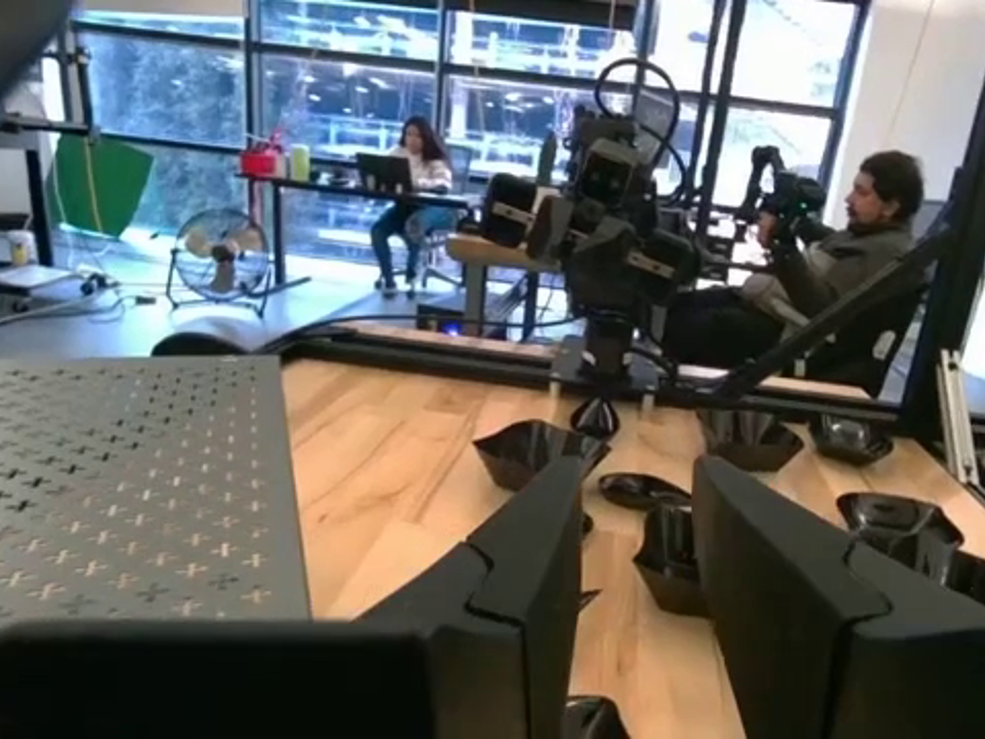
- I want to touch the glossy black plate at (665,557). How should I move, in my own frame in inches?
- Right by 1.6 in, down by 7.5 in, forward by 9.9 in
- Measure the sideways offset of the perforated stand at (109,503) from the jaws. (Unit: inches)
- Left by 6.2 in
- is the bowl at (520,450) on the gripper's right side
Yes or no?
- No
- To point directly at the perforated stand at (109,503), which way does the arm need to shift in the wrist camera view, upward or downward?
- Down
- How far forward until the jaws are level with the perforated stand at (109,503) in inches?
- About 3.3 in
- gripper pushed 9 in where it points... still short of the bowl at (520,450)? Yes or no?
- Yes
